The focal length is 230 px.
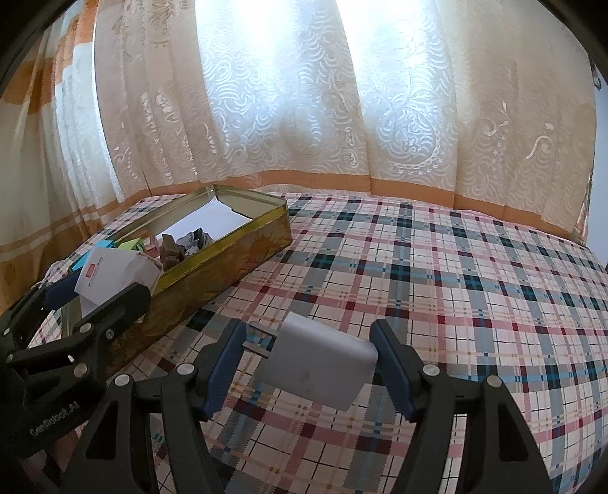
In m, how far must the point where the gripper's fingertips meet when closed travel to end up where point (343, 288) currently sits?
0.093

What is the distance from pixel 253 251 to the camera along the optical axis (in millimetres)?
240

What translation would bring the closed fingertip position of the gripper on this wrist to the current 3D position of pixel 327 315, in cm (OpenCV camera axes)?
(1.6, 0.8, 6.3)

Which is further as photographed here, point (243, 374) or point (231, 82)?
point (231, 82)

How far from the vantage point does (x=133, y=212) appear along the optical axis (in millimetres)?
481

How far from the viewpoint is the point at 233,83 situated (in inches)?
12.11

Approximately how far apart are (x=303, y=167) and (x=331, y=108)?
0.409 ft

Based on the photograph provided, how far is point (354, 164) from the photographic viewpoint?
1.148 ft

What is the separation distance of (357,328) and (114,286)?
0.174 meters

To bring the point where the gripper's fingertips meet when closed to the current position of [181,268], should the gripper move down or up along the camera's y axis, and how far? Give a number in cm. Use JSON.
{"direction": "up", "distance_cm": 3.1}

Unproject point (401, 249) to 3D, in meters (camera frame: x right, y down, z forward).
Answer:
(0.110, -0.015, 0.257)

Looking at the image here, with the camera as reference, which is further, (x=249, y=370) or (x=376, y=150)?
(x=376, y=150)

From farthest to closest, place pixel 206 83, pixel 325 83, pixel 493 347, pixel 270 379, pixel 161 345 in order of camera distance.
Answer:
pixel 206 83 > pixel 325 83 > pixel 161 345 > pixel 493 347 > pixel 270 379

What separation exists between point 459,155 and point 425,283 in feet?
0.768

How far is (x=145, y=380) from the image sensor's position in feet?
0.212

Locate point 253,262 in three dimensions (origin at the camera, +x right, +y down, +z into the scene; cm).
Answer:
(-5.7, 0.0, 24.5)

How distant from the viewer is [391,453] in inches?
3.80

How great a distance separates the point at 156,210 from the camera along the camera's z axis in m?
0.305

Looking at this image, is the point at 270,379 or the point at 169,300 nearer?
the point at 270,379

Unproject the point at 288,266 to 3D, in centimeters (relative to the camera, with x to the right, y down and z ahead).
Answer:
(-2.0, 0.5, 25.0)

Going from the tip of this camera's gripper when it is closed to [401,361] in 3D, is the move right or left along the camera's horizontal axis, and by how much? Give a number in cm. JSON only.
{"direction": "right", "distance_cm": 3.5}

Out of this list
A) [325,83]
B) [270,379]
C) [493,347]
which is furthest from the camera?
[325,83]

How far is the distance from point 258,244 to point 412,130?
0.273m

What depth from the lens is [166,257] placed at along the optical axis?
0.209 m

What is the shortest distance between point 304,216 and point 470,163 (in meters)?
0.282

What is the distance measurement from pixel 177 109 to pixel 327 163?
0.360 meters

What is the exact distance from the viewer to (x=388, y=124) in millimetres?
291
